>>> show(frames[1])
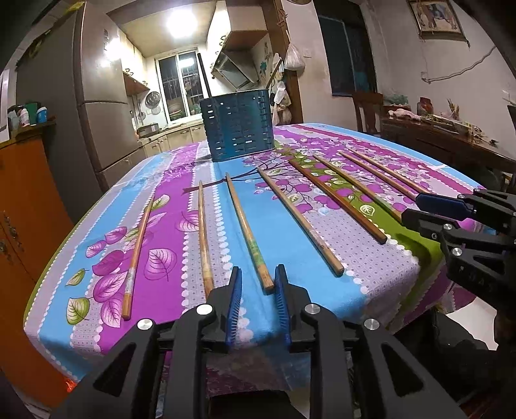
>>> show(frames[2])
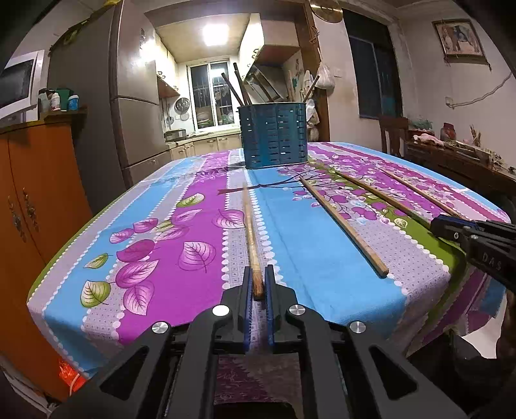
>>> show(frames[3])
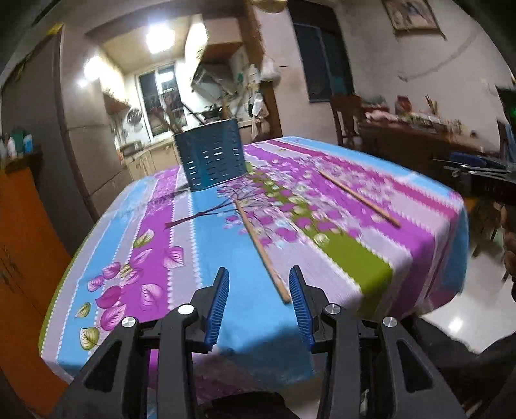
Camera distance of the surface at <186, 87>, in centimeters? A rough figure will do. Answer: 289
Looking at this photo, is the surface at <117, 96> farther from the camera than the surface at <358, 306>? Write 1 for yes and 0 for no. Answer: 1
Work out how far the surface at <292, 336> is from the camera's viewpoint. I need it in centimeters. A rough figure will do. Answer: 14
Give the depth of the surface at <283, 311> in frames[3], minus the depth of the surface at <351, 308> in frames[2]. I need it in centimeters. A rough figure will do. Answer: 6
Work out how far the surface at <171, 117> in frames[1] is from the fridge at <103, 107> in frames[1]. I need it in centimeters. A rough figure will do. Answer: 279
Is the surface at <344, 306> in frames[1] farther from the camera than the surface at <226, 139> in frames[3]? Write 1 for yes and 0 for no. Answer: 0
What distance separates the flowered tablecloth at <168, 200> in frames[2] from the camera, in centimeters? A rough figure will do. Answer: 31
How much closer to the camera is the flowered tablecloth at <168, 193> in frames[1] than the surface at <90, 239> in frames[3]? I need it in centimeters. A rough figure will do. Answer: 5
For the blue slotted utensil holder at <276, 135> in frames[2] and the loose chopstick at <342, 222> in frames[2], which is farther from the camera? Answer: blue slotted utensil holder
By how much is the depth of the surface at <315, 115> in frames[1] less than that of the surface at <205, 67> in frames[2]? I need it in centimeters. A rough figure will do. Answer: 128
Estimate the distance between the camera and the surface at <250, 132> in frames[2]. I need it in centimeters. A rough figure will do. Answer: 40
